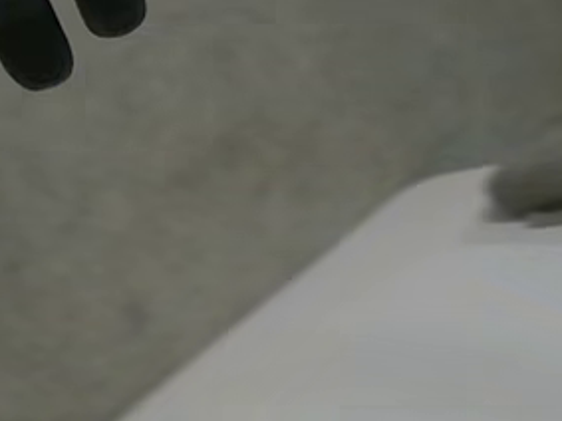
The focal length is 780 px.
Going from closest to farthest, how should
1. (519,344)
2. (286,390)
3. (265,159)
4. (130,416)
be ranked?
(519,344) → (286,390) → (130,416) → (265,159)

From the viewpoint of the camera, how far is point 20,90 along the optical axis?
0.704 m

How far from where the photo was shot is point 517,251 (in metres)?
0.649

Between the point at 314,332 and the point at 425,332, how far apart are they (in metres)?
0.133

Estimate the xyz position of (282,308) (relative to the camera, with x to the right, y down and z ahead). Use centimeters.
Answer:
(0.3, 10.1, 79.3)

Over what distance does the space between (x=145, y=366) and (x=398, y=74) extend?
1.704ft

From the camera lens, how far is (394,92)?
3.358 ft

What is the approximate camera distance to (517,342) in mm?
509

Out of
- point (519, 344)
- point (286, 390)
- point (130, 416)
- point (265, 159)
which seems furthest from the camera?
point (265, 159)

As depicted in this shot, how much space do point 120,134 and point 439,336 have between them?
1.216ft

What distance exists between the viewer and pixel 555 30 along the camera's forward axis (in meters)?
1.319

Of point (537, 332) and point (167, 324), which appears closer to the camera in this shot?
point (537, 332)

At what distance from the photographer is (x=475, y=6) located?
1168 mm

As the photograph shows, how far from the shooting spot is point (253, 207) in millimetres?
854

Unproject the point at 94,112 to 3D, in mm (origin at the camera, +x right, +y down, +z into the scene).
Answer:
(-172, -91, 748)

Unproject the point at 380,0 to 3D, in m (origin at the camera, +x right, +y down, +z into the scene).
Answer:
(0.131, -0.273, 1.026)

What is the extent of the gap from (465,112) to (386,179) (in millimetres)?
212

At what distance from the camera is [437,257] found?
0.726 m

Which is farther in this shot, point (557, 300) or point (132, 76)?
point (132, 76)

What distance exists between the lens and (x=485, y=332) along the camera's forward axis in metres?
0.544

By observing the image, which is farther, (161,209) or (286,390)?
(161,209)

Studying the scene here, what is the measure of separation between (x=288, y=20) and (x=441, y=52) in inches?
11.12

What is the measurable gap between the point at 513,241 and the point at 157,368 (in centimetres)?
35.6
